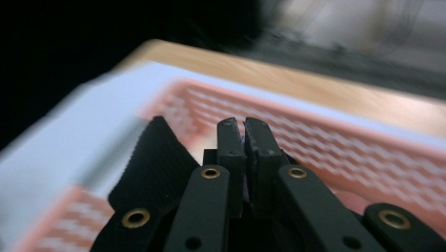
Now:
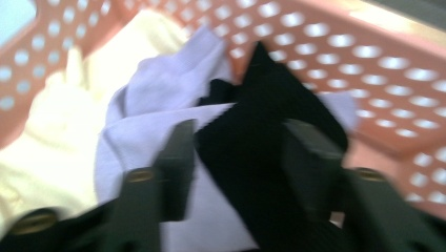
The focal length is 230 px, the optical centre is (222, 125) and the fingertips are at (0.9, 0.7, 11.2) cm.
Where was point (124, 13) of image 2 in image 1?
[203, 127]
